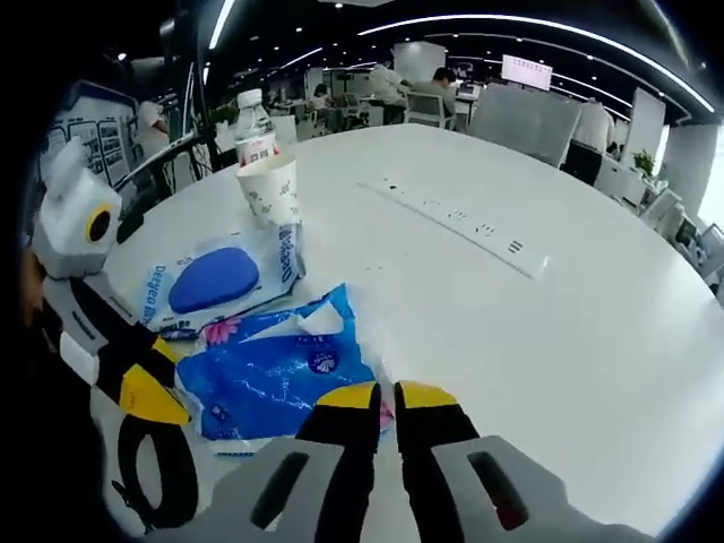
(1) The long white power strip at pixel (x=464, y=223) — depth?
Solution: Approximately 29.1 cm.
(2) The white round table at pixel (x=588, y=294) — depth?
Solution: Approximately 20.4 cm.
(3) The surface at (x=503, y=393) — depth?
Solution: Approximately 14.1 cm.
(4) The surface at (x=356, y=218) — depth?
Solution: Approximately 29.3 cm.
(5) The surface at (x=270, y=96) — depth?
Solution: Approximately 375.8 cm.
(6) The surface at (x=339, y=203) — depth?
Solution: Approximately 32.6 cm.
